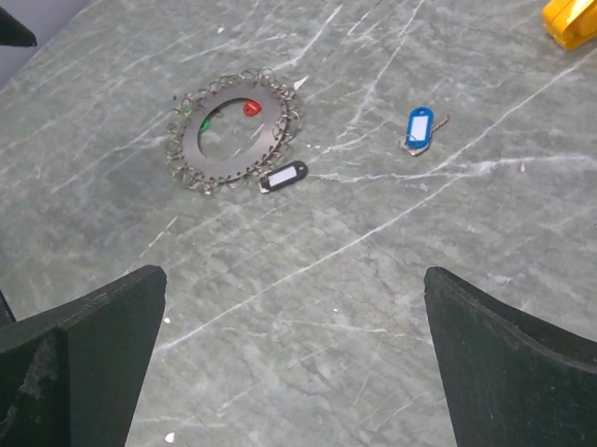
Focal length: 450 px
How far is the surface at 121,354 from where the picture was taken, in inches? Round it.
From the viewpoint of this photo, the surface at 121,354 is 5 inches away.
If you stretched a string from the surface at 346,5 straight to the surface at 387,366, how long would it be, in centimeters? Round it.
The distance separating the surface at 346,5 and the surface at 387,366 is roughly 43 centimeters.
